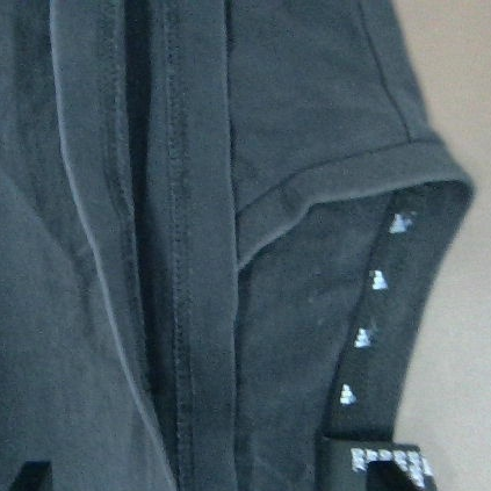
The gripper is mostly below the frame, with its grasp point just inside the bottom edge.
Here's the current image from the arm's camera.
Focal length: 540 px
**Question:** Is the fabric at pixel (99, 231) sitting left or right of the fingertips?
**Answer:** Left.

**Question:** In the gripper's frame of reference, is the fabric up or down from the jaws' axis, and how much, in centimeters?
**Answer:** Up: 7.2 centimeters.

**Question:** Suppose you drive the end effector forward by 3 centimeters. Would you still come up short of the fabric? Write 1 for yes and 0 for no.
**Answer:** 1

